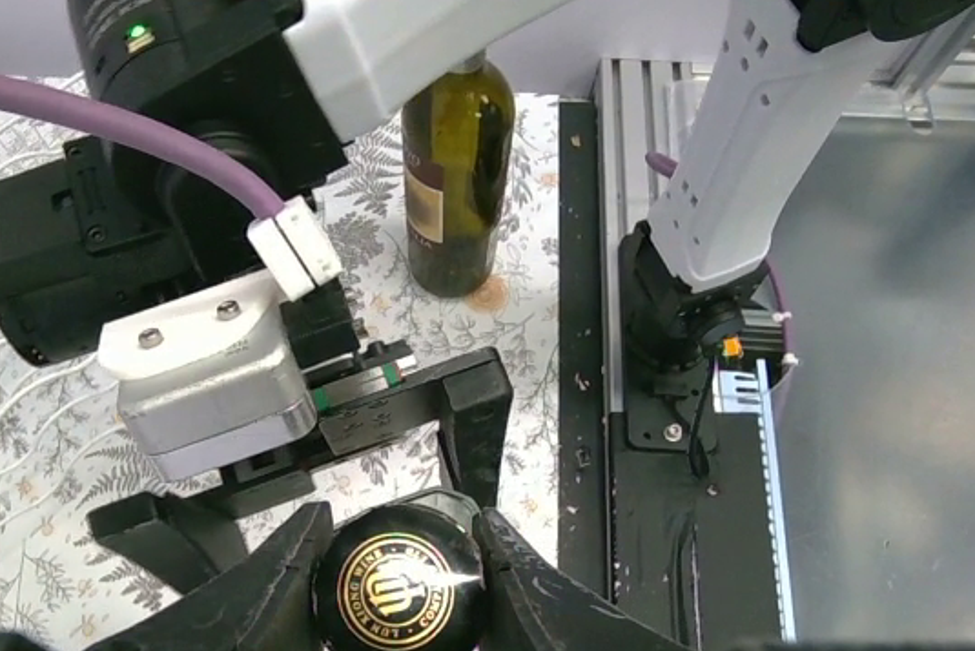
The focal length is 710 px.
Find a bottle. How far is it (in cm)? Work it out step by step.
Location: (461, 123)
Edge pixels: (405, 175), (505, 175)
Apparent size = 505 - 405 = 100 px
Actual size ≈ 6.9 cm
Depth = focal length * actual size / apparent size = 710 * 6.9 / 100 = 49.0 cm
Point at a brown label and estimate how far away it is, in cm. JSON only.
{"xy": [425, 177], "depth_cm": 48.0}
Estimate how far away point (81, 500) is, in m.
0.565
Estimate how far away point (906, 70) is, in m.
0.674
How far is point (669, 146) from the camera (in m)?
0.670
